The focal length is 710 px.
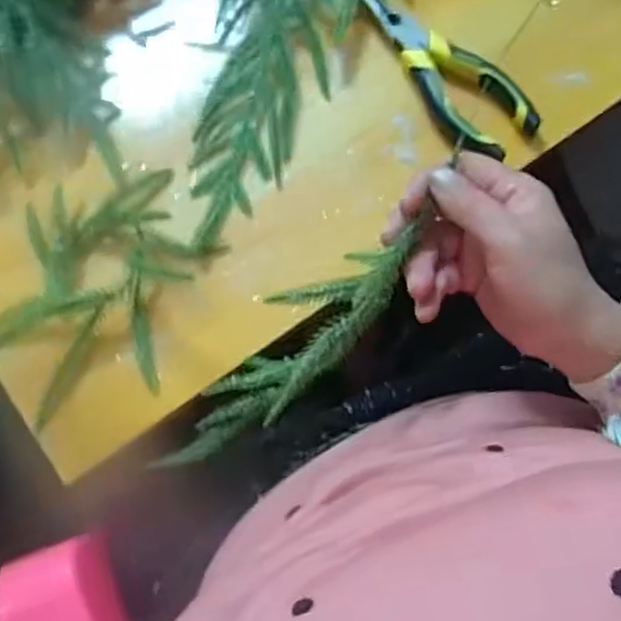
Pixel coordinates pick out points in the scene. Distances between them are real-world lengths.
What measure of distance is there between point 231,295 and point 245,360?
0.043 meters

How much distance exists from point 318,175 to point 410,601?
0.276 metres

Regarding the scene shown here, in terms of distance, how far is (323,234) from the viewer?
0.446 meters

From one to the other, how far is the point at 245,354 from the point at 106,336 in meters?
0.083

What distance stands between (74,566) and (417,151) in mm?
320

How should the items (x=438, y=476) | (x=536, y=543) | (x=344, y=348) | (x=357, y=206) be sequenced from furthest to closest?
(x=357, y=206), (x=344, y=348), (x=438, y=476), (x=536, y=543)

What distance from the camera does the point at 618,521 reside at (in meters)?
0.256

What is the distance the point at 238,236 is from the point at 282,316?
60 millimetres

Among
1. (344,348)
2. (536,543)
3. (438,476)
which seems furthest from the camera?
(344,348)

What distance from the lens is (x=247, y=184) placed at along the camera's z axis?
0.458 m

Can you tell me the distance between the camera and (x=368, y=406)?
0.460 m

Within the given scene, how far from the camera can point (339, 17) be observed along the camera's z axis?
0.480 m

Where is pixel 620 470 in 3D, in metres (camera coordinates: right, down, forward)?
(0.132, 0.068, 0.289)

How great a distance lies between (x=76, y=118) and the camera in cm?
46.5

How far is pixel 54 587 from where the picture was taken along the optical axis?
406 mm

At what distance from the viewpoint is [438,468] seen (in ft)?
1.147

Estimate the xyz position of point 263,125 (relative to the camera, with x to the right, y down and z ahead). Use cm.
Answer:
(-2.9, -11.9, 46.4)

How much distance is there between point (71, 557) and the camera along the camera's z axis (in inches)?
16.32

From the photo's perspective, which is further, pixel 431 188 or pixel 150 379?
pixel 150 379

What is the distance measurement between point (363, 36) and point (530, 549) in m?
0.353

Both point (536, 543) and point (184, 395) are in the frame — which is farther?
point (184, 395)

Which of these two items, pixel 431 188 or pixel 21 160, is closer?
pixel 431 188

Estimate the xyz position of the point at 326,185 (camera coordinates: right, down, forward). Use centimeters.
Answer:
(1.0, -7.9, 45.5)
